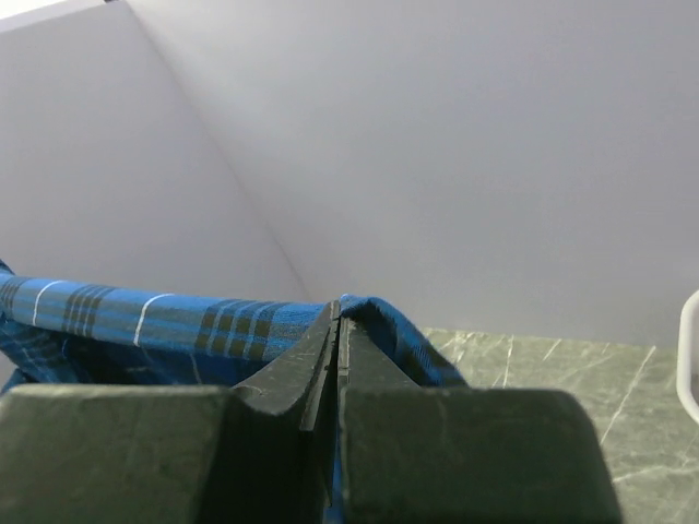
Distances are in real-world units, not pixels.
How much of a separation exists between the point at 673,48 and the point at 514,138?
0.676 ft

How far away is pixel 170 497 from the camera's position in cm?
2.9

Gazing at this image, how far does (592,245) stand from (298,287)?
745mm

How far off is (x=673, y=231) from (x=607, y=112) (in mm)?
200

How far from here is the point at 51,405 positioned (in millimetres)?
33

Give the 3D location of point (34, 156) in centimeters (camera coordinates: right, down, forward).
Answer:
(-55.9, -17.8, 73.4)

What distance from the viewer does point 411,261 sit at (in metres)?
0.909

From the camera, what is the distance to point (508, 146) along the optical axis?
2.123 ft

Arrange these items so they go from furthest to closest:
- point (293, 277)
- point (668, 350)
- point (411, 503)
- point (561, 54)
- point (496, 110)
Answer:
1. point (293, 277)
2. point (668, 350)
3. point (496, 110)
4. point (561, 54)
5. point (411, 503)

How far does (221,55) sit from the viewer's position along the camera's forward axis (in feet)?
2.716

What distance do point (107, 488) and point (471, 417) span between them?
27 mm

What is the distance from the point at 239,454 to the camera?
3.8 centimetres

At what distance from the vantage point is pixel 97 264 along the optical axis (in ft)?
2.630

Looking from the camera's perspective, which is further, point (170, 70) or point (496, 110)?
point (170, 70)

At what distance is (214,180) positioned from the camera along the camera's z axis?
100.0 centimetres

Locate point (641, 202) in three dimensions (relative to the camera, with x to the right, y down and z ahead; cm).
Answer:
(39.7, -8.0, 59.7)

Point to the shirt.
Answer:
[165,317]
